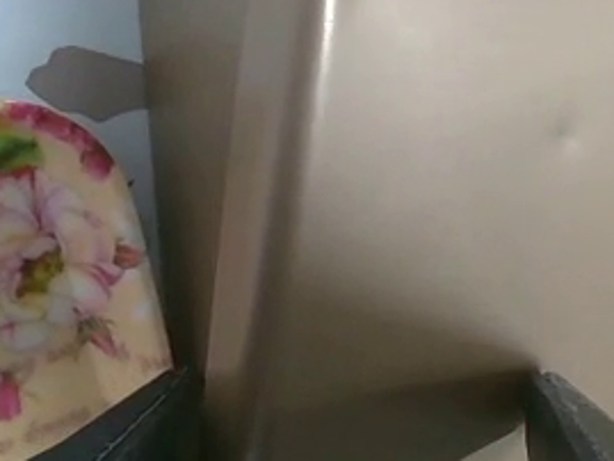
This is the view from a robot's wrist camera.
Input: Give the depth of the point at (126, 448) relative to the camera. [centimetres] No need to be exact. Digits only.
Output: 11
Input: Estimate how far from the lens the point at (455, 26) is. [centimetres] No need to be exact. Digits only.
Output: 11
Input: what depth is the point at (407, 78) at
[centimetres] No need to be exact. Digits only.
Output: 11
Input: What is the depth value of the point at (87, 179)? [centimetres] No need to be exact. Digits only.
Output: 15
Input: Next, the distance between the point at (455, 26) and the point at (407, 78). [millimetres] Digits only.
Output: 9
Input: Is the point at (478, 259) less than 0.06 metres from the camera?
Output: no
